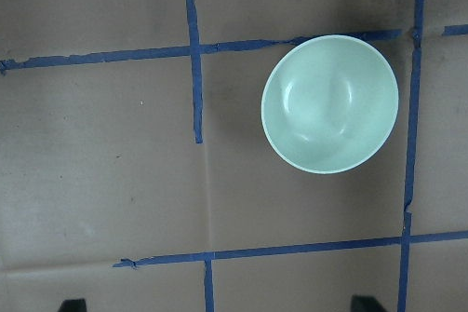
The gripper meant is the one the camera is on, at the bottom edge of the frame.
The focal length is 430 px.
- Looking at the image, how far left or right of the fingertips is the green bowl located at (329, 95)?
- 143 mm right.
- Estimate the vertical offset, in the tool frame, from the end-effector axis to the green bowl located at (329, 95).
- 90 mm up.
- After a 240 mm push forward along its pointing axis, is the end effector still shy of the green bowl located at (329, 95)?
- Yep.
